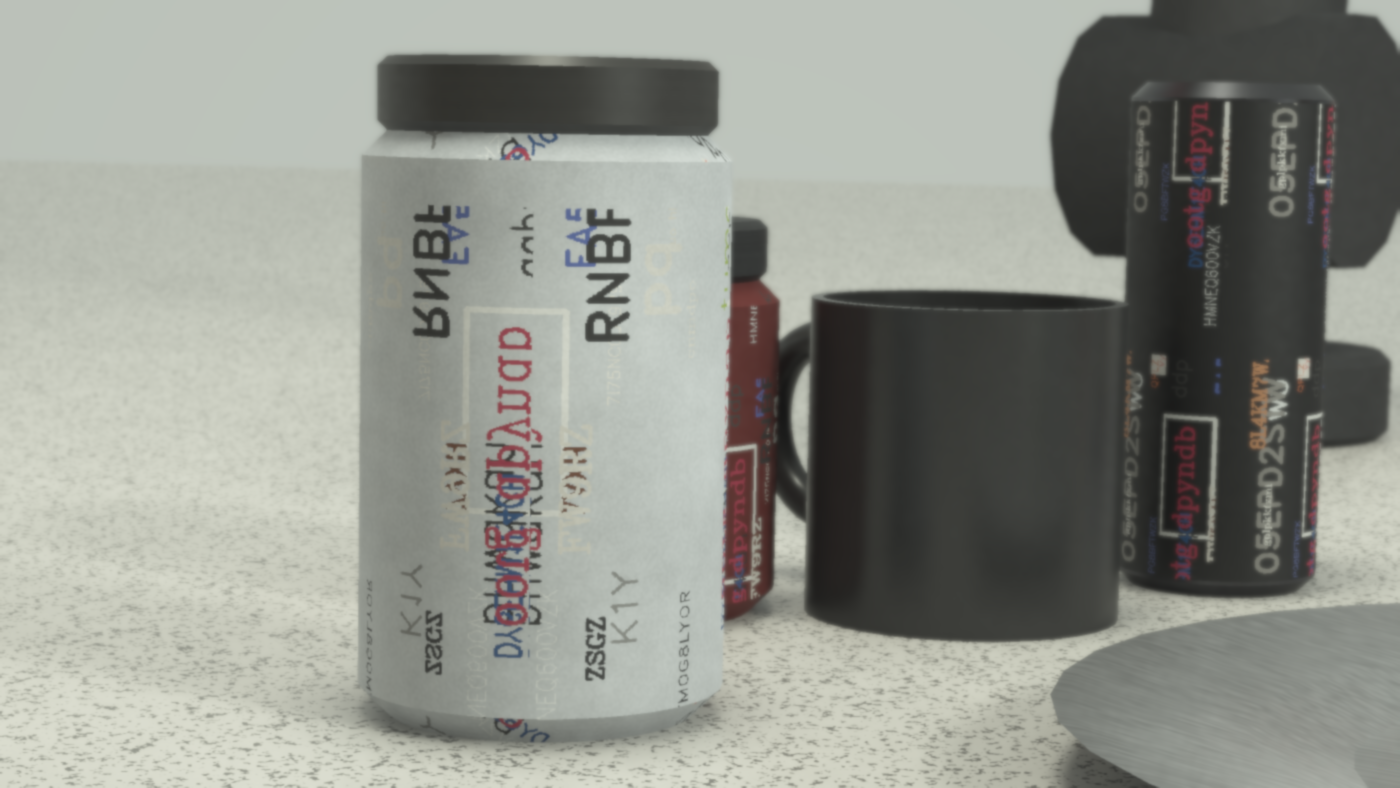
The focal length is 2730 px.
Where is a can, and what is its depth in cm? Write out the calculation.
Position in the image: (1225, 336)
Edges: (1215, 597), (1233, 83)
Apparent size = sqrt((1233 - 1215)^2 + (597 - 83)^2) = 514 px
True size: about 13.3 cm
Distance from the camera = focal length * true size / apparent size = 2730 * 13.3 / 514 = 70.6 cm
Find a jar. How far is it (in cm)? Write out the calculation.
Position in the image: (543, 395)
Edges: (539, 742), (548, 55)
Apparent size = sqrt((548 - 539)^2 + (742 - 55)^2) = 687 px
True size: about 13.3 cm
Distance from the camera = focal length * true size / apparent size = 2730 * 13.3 / 687 = 52.9 cm
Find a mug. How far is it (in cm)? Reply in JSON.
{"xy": [958, 462], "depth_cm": 64.3}
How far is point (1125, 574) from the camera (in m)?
0.730
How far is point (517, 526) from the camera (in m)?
0.525
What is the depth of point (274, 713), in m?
0.557
